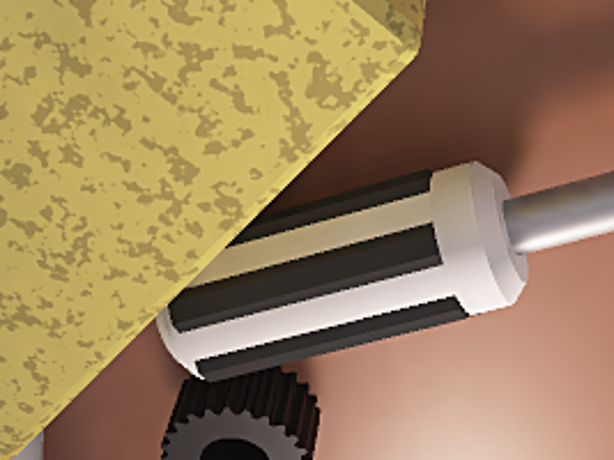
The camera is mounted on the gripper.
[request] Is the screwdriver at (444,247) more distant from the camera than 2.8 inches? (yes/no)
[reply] yes
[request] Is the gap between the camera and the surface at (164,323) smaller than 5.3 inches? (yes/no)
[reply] no
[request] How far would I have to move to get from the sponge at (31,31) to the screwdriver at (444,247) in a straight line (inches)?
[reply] about 2.7 inches
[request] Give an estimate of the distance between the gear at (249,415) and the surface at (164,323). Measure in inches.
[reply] about 1.3 inches
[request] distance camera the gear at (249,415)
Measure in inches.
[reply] about 8.2 inches
